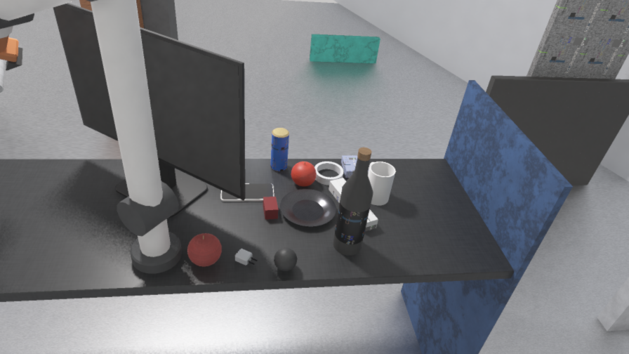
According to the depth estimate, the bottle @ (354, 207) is 1055 millimeters from the camera.
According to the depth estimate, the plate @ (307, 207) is 1282 millimeters from the camera.
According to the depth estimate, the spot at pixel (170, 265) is 1058 millimeters from the camera.
